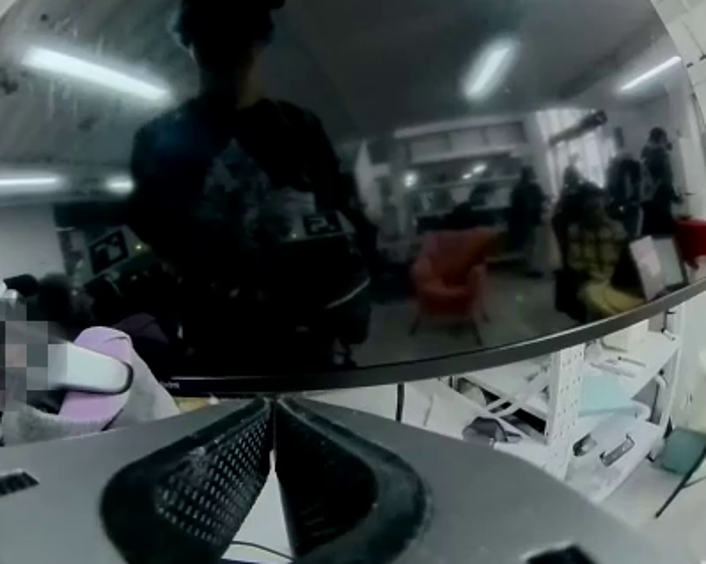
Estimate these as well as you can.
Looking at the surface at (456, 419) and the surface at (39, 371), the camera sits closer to the surface at (39, 371).
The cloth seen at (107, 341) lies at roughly 14.2 cm from the camera.
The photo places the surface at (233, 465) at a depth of 7.4 cm.
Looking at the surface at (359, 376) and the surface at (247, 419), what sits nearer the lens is the surface at (247, 419).
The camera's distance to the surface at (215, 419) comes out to 7.5 cm.
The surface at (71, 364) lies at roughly 10.0 cm from the camera.
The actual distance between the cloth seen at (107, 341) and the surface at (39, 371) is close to 5.9 cm.
